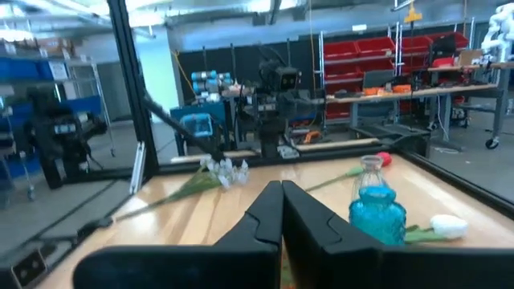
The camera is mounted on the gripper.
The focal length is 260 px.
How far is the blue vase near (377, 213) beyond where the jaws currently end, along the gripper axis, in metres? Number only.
0.113
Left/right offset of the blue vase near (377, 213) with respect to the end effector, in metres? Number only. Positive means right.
0.103
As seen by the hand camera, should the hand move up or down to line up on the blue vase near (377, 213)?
down
